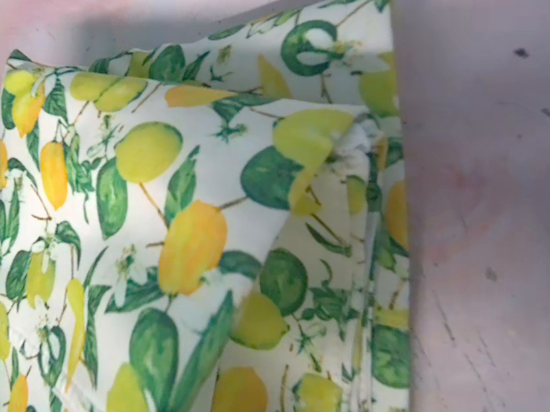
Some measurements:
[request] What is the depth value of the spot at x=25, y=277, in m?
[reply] Maybe 0.151 m.
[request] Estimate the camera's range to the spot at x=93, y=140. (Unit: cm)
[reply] The camera is 13.4 cm from the spot at x=93, y=140.
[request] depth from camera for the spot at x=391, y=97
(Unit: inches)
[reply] It's about 5.9 in away.
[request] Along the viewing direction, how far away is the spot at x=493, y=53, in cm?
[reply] 16.8 cm or so.
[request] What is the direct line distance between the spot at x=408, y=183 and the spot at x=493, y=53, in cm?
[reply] My estimate is 4.7 cm.
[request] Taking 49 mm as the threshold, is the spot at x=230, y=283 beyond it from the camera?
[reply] yes
